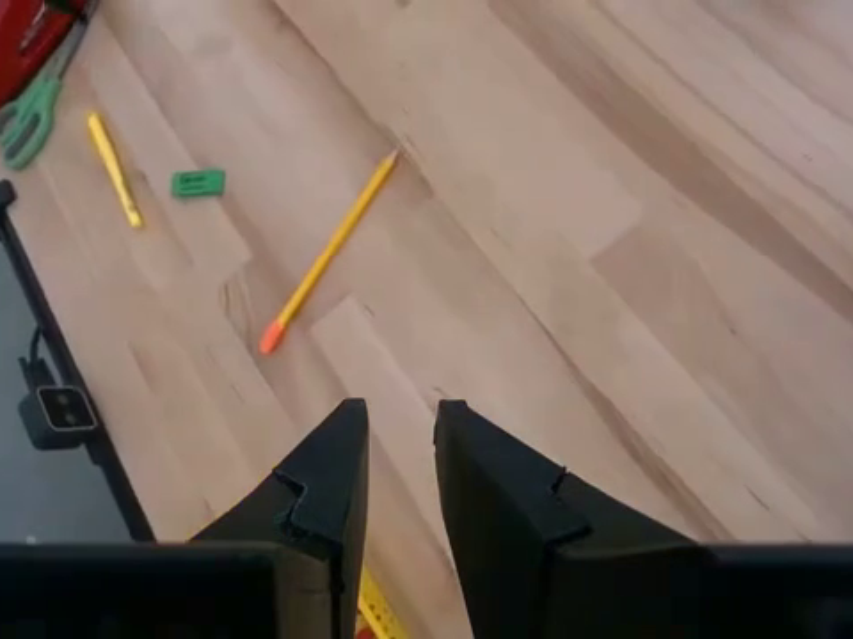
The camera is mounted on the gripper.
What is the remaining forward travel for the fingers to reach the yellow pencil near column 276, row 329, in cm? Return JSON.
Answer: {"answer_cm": 31.2}
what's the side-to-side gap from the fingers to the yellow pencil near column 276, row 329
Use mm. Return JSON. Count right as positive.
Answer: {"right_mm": -68}
